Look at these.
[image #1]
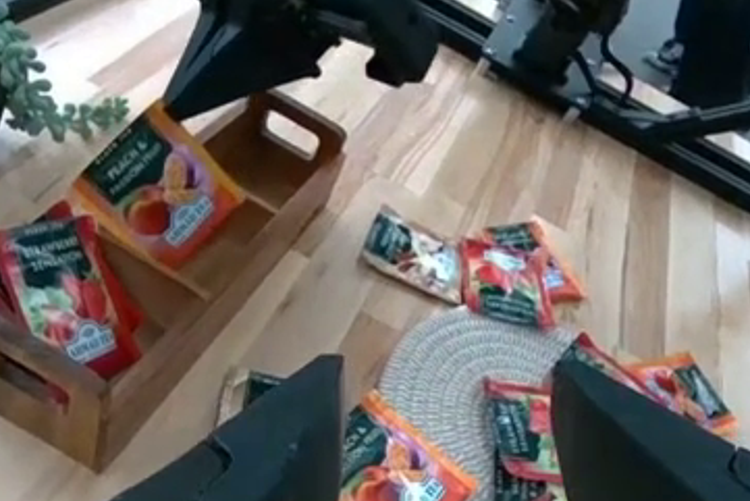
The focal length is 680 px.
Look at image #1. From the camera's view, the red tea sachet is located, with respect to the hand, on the left.
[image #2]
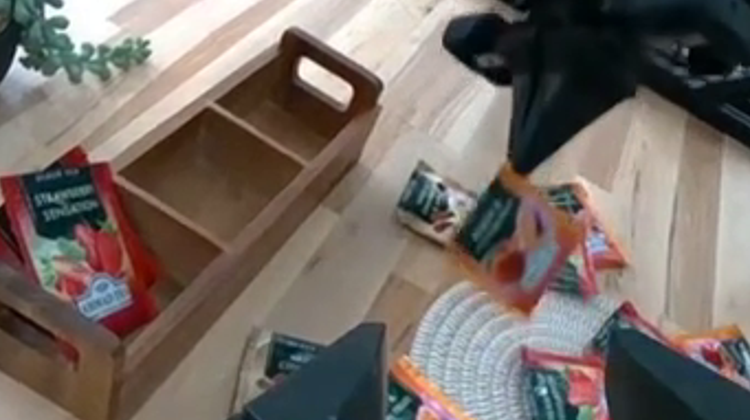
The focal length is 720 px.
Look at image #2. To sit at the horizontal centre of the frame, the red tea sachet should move left.
